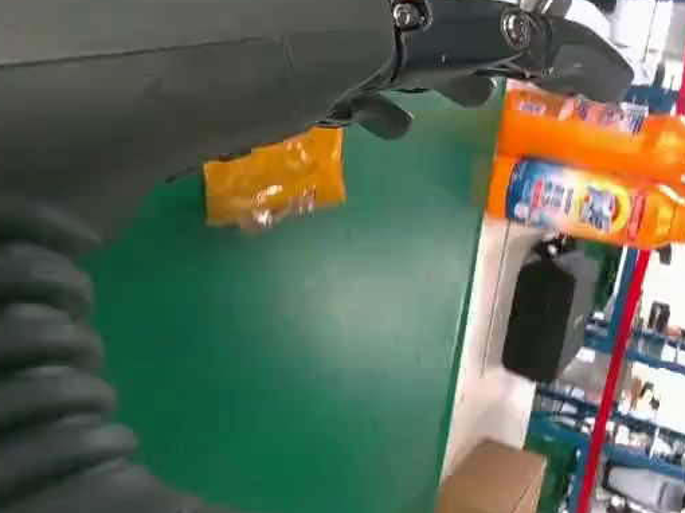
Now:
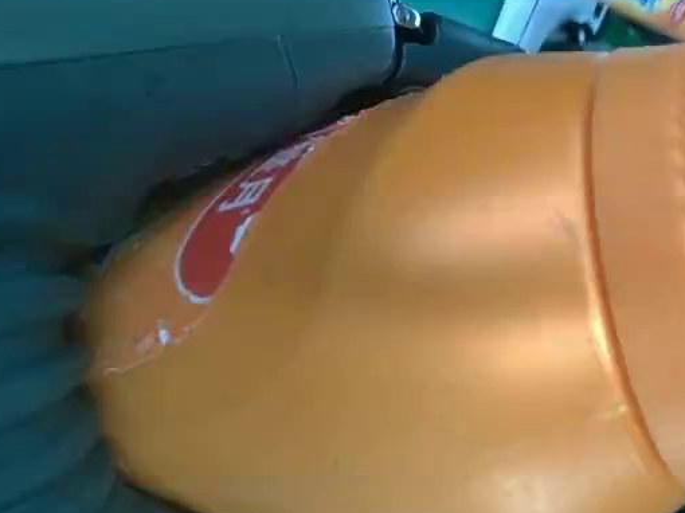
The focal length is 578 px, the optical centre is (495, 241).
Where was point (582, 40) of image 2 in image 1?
[554, 254]
